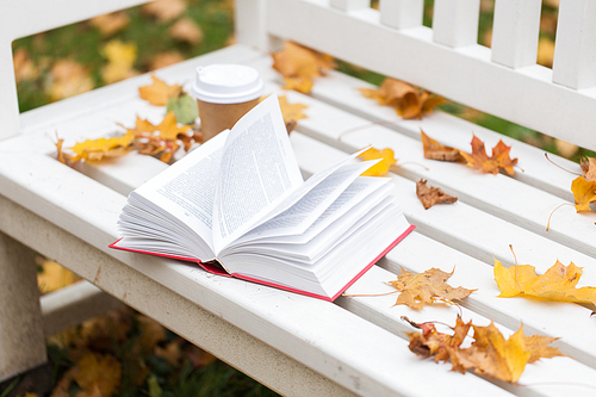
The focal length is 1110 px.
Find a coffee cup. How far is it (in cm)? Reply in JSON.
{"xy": [224, 95], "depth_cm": 111.0}
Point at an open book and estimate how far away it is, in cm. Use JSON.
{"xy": [265, 212], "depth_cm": 97.2}
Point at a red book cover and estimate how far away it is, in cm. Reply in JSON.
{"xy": [225, 273], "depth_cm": 96.7}
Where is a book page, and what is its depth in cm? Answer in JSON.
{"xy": [253, 172], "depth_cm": 98.8}
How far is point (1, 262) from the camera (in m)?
1.199
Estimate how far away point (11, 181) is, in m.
1.117
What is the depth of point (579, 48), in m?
1.109
